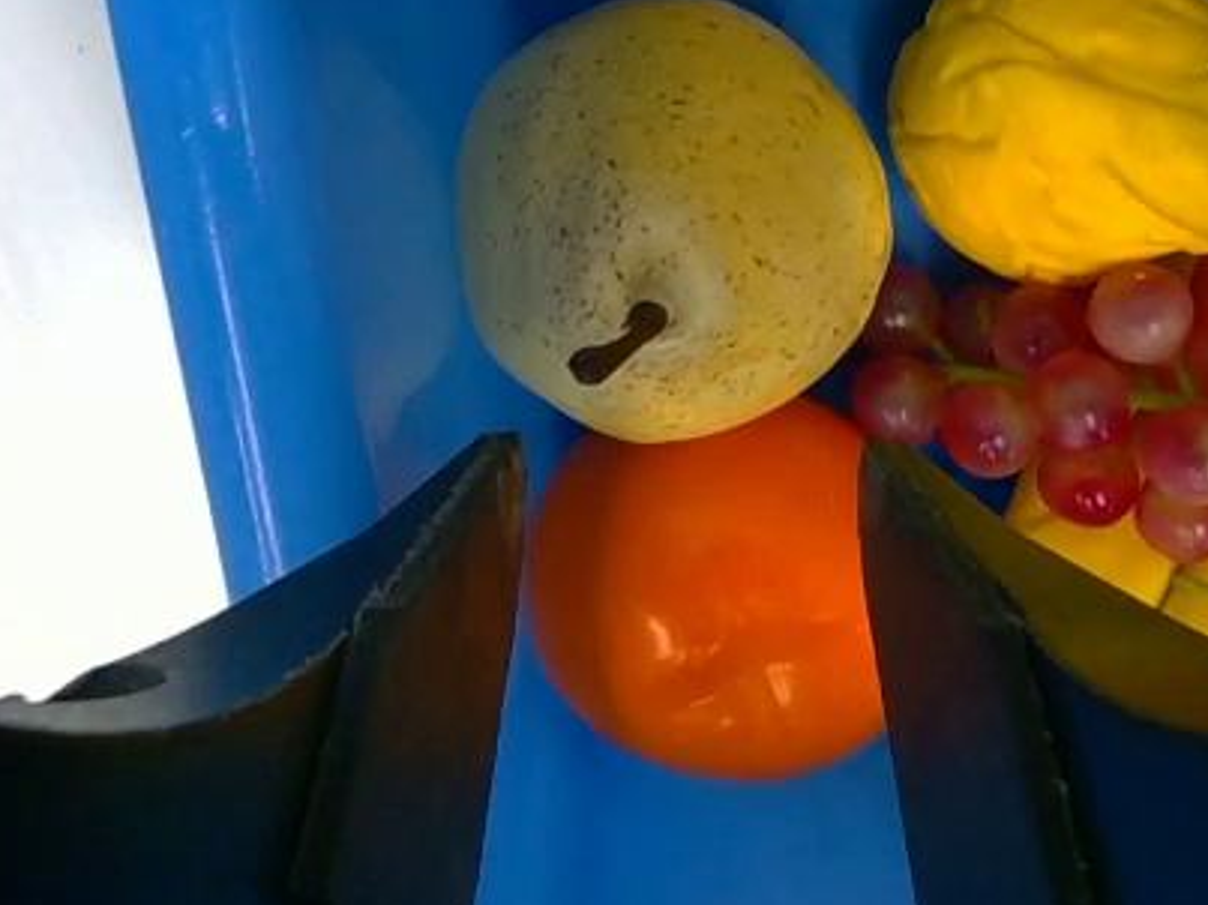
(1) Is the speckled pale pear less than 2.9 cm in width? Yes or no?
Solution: no
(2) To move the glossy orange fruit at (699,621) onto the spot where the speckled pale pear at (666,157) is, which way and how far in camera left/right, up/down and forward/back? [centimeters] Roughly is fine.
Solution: 0 to the left, then 8 up, then 5 back
